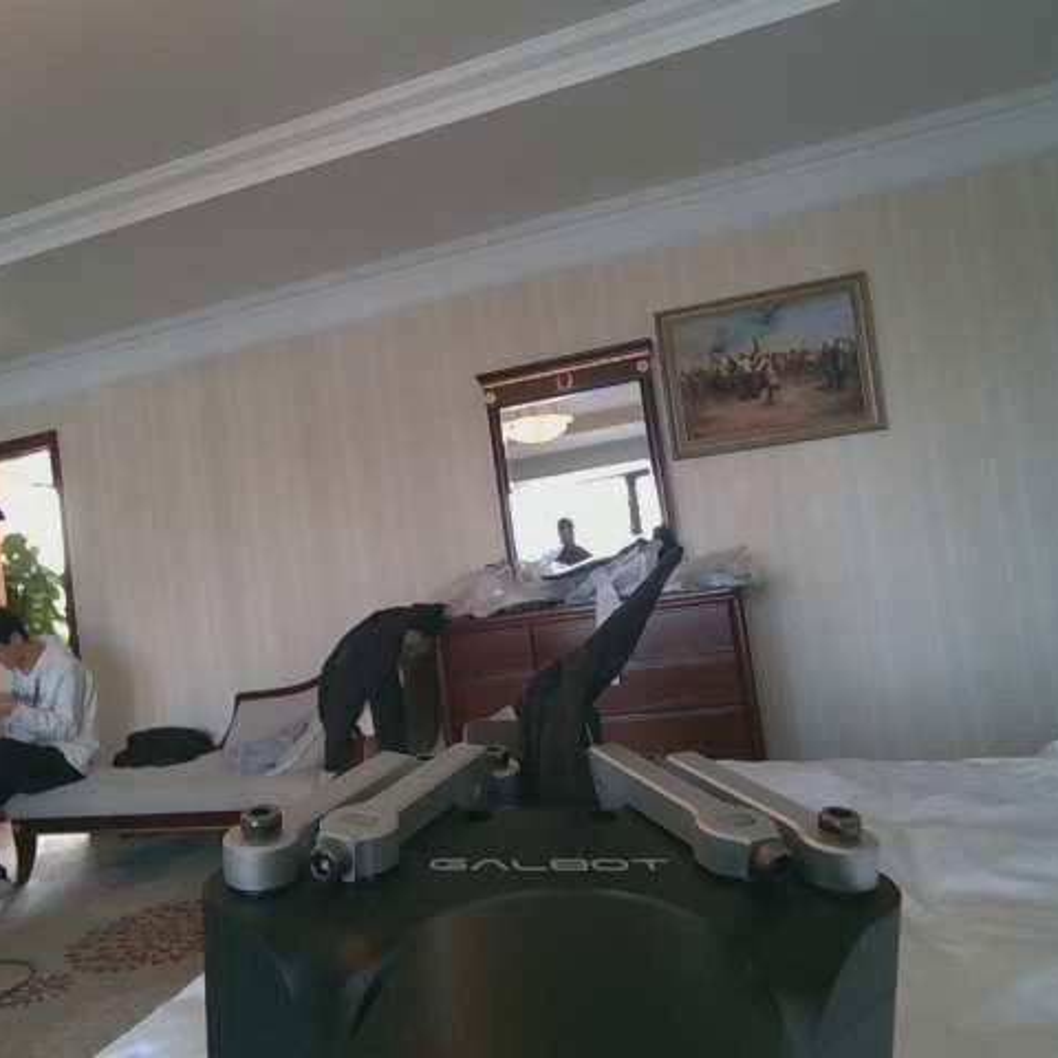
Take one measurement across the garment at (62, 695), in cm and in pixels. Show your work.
Real size ≈ 37.8 cm
Endpoints: (41, 743), (78, 661)
Apparent size = √((78 - 41)² + (743 - 661)²) = 90 px
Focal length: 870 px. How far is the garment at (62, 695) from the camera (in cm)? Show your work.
Depth = focal length · real size / apparent size = 870 · 37.8 / 90 = 365.4 cm
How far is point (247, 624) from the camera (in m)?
4.182
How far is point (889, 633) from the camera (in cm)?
329.1
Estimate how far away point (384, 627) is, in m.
3.072
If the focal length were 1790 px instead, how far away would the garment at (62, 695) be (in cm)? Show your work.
Depth = focal length · real size / apparent size = 1790 · 37.8 / 90 = 751.8 cm
